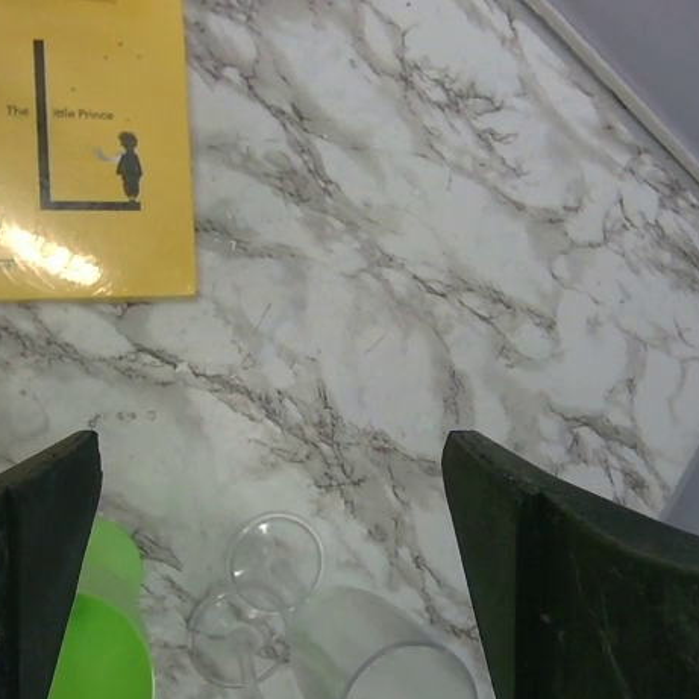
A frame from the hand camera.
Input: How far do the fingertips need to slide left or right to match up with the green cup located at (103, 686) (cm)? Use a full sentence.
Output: Centering the tool tip on the green cup located at (103, 686) calls for a sideways translation of 6.8 centimetres to the left.
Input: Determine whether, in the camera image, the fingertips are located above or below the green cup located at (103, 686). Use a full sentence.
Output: The fingertips appear above the green cup located at (103, 686) in the camera image.
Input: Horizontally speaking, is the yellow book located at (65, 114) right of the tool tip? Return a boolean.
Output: False
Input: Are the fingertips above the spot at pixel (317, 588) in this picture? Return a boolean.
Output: True.
